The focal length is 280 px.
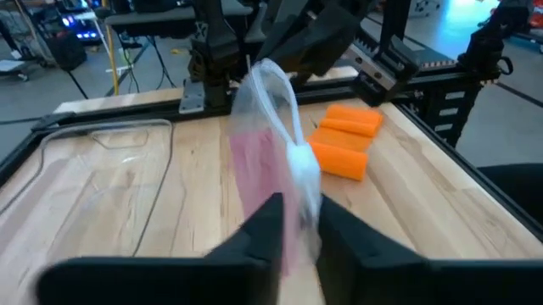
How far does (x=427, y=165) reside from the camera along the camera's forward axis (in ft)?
1.382

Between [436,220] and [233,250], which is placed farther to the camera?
[436,220]

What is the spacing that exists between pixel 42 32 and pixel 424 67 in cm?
422.4

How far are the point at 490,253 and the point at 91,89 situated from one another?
3552 mm

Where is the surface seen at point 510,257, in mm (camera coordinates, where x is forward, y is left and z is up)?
(296, -257, -112)

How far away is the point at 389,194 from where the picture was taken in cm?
38.0

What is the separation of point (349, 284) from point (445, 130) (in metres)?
0.744

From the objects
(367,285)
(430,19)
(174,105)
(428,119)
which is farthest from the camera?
(430,19)

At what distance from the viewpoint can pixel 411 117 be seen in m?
0.533

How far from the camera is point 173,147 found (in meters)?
0.503

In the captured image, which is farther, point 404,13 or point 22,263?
point 404,13

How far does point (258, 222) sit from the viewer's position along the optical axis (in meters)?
0.074

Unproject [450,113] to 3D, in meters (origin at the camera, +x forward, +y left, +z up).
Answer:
(0.650, -0.420, 0.100)

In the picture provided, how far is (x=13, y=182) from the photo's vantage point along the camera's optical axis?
454 mm

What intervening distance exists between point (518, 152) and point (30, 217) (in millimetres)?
2194

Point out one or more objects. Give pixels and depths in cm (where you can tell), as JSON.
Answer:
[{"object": "roll", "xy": [343, 154], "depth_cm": 40.3}, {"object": "bag", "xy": [271, 102]}]

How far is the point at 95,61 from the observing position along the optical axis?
12.143 feet

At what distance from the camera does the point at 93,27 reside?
367.3 cm
